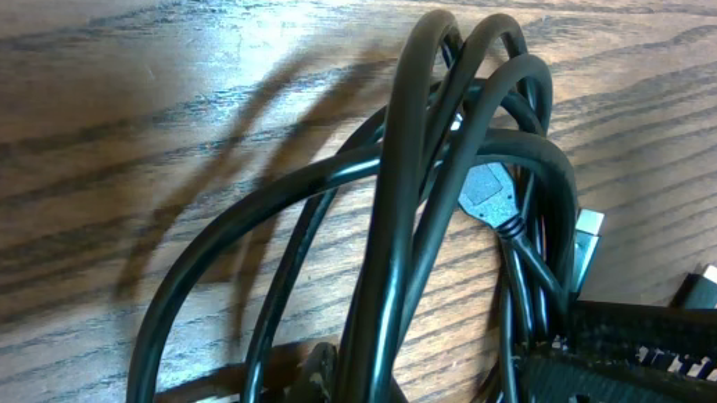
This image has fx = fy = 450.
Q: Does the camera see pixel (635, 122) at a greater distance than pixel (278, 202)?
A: yes
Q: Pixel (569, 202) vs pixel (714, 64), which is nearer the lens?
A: pixel (569, 202)
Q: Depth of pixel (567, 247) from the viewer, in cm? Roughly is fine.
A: approximately 14 cm
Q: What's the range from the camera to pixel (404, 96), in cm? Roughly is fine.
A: approximately 7 cm
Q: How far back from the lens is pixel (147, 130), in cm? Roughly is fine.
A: approximately 9 cm
